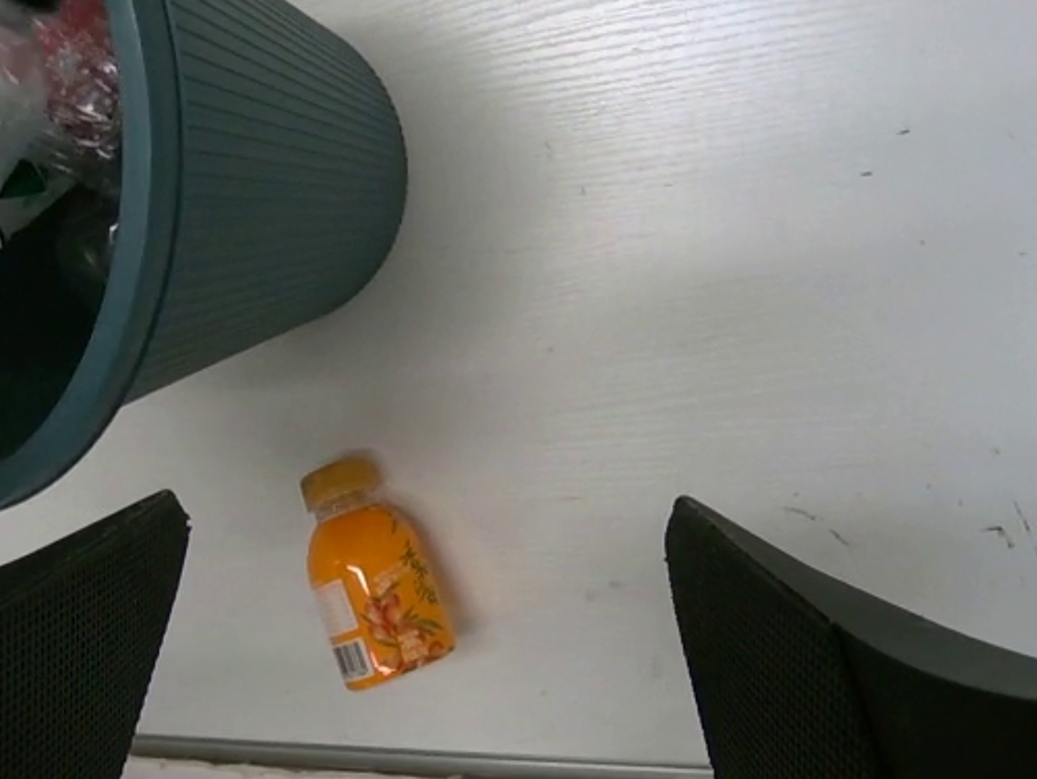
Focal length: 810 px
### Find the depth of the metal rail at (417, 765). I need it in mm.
507 mm

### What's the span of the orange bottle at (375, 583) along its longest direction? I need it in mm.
117 mm

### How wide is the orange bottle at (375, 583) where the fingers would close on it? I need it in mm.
63 mm

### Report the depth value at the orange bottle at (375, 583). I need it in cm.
41.7 cm

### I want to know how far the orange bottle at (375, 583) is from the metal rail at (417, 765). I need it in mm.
162 mm

